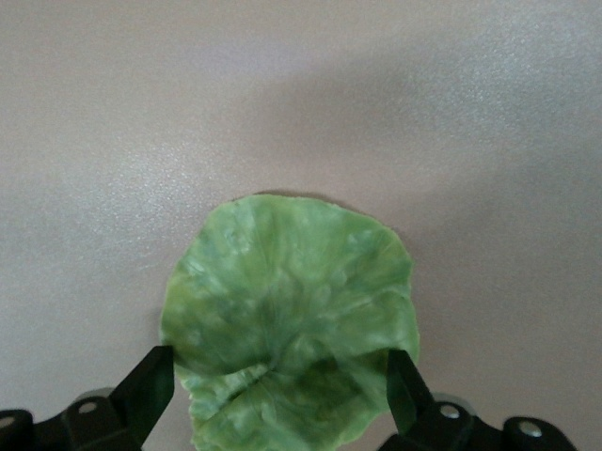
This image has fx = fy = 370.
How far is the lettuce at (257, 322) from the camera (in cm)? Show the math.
Real span ≈ 10.4 cm
Edge pixels: (161, 322), (416, 322)
Span in the image = 416 − 161 = 255 px
Distance = focal length × real span ÷ span in the image = 370 × 10.4 ÷ 255 = 15.1 cm
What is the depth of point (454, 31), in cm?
13.1
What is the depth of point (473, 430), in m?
0.100
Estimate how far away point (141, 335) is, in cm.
15.7
